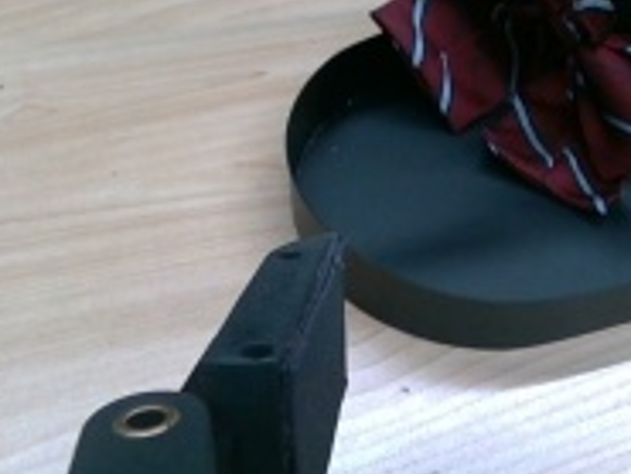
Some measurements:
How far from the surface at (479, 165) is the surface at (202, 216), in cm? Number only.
11.4
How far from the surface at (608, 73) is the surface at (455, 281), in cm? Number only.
9.8
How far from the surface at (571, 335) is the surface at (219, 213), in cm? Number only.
14.2
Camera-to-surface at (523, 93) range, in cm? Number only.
31.8
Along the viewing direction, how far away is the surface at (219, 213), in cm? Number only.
29.9
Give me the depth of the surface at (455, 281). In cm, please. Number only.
26.9
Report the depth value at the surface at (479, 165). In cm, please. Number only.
30.7
